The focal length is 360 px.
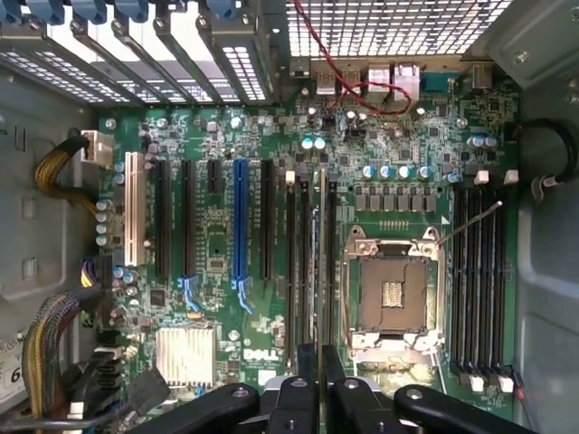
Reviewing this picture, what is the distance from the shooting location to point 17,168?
21.5 cm

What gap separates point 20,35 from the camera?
0.171 metres

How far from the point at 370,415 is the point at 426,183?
217 millimetres

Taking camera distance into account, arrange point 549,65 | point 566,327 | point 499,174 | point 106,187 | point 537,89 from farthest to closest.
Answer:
point 106,187 → point 499,174 → point 537,89 → point 566,327 → point 549,65

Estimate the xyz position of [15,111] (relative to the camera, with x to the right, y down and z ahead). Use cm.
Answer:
(-16.5, -6.6, 21.3)

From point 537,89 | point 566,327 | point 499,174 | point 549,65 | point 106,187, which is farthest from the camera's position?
point 106,187

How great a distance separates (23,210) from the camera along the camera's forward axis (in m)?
0.219

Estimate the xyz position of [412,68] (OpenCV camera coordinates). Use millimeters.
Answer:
(83, -103, 238)

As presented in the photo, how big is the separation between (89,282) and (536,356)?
1.030 feet

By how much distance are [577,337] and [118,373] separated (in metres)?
0.320

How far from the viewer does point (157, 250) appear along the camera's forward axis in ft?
0.889

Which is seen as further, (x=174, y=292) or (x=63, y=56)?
(x=174, y=292)

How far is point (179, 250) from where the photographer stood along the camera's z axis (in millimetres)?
280

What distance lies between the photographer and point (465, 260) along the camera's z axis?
26.7 centimetres

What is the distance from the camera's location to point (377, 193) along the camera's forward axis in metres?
0.271

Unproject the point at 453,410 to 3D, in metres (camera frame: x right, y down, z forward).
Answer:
(0.039, 0.045, 0.084)

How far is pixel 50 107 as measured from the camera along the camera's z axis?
9.46 inches

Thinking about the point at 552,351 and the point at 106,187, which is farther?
the point at 106,187

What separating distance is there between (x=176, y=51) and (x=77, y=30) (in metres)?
0.046

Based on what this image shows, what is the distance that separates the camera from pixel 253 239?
277 millimetres

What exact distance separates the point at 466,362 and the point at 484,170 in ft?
0.468

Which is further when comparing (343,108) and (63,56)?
(343,108)

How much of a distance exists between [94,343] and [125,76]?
204 millimetres
